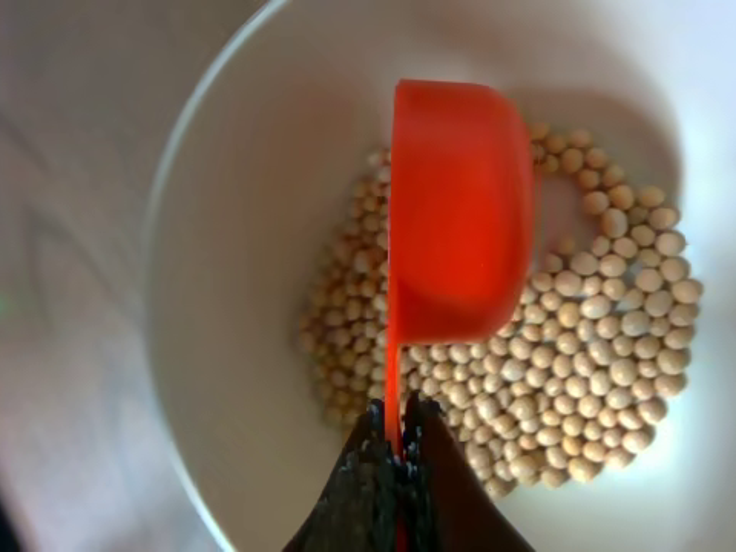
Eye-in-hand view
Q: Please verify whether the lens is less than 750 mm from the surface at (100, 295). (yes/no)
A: yes
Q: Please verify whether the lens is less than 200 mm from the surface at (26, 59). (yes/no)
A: no
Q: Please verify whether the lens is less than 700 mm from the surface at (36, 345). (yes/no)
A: yes
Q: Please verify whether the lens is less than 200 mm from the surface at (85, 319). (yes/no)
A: no
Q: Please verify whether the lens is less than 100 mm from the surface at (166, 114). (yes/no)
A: no
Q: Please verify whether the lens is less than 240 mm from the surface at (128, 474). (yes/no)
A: no
